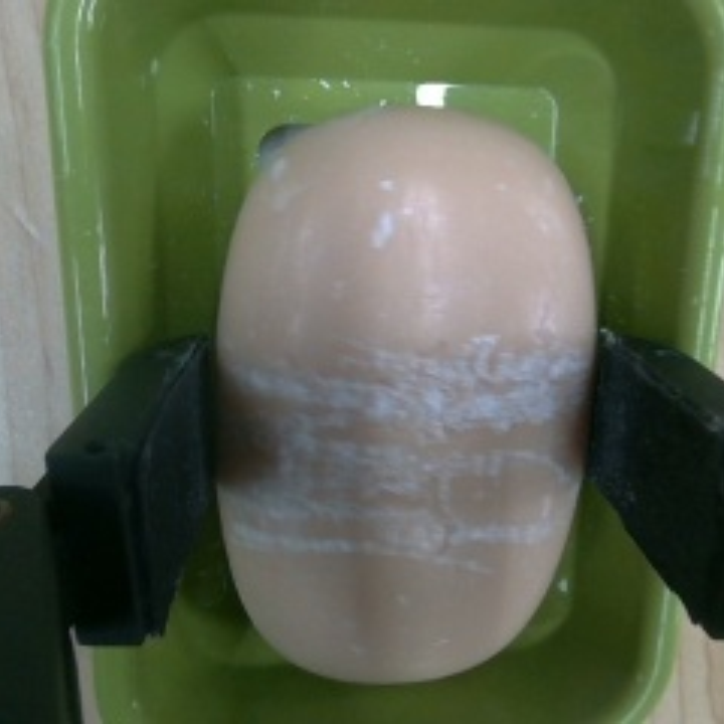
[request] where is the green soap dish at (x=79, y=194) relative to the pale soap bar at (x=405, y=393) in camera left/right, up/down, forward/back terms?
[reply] 4.1 cm to the left, 2.5 cm up and 0.7 cm forward
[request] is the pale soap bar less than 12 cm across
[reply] yep
